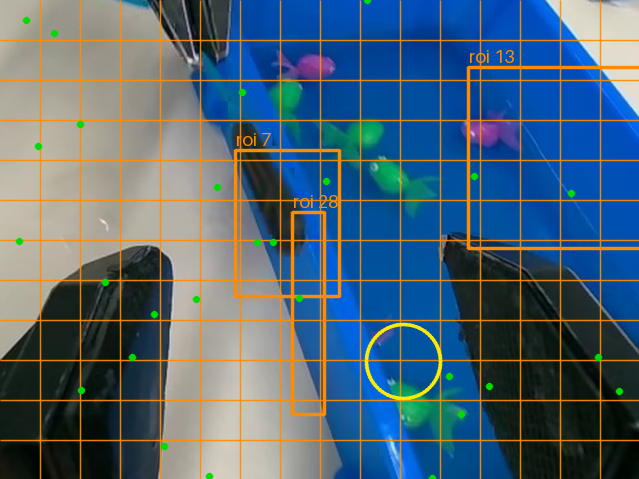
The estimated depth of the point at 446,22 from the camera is 13.5 inches.
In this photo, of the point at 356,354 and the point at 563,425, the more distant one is the point at 356,354.
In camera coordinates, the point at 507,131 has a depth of 13.3 inches.
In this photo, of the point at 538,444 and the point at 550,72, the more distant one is the point at 550,72.
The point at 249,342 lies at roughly 10.2 inches from the camera.
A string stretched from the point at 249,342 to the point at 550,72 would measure 9.0 inches.
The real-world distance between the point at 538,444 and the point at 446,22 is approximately 12.6 inches.
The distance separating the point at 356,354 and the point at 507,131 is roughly 8.3 inches.
